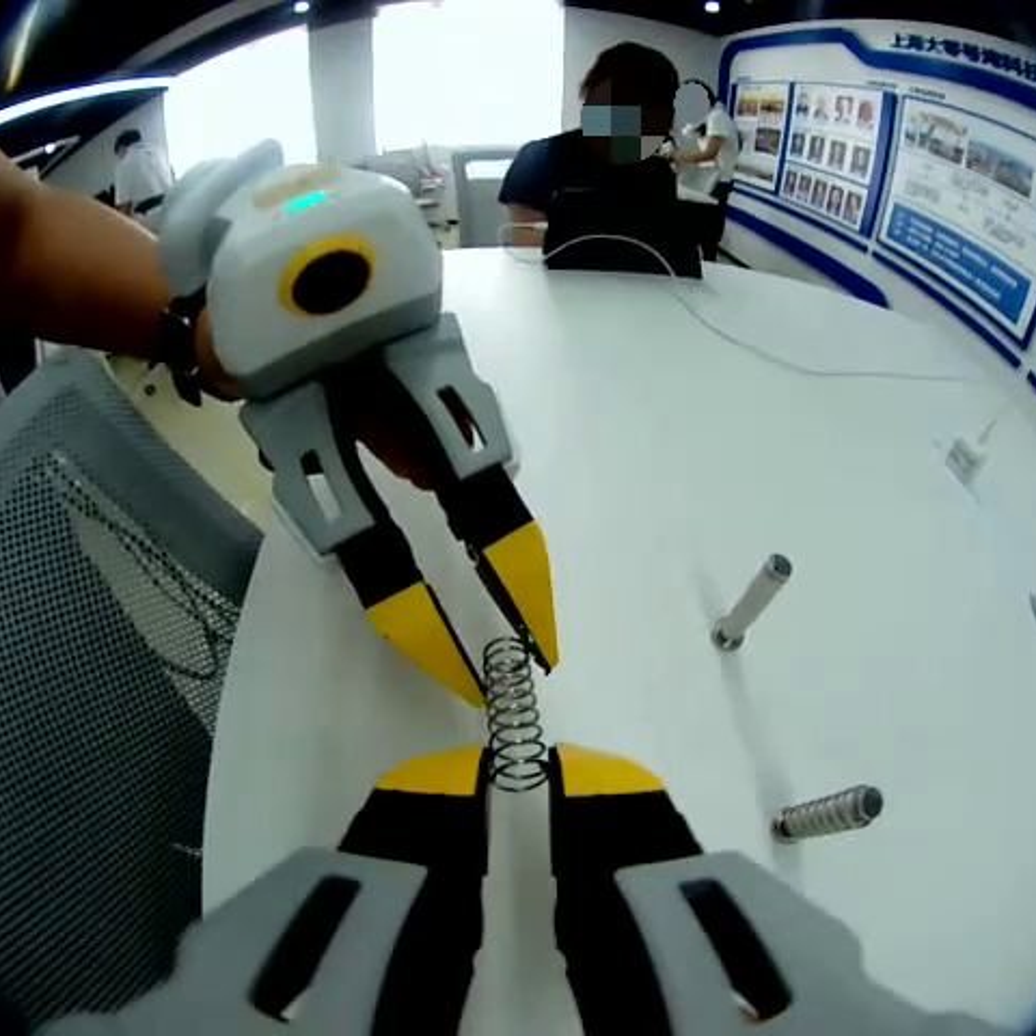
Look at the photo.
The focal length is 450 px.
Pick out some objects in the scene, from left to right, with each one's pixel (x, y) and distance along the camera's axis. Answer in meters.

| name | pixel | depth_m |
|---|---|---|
| gray mesh chair | [478, 173] | 1.093 |
| black laptop | [588, 227] | 0.486 |

